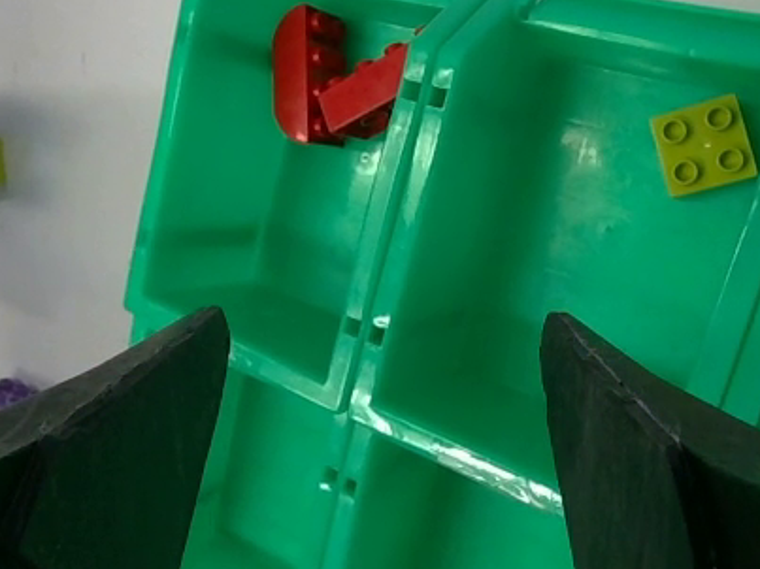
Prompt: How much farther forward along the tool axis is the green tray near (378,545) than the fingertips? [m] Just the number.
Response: 0.020

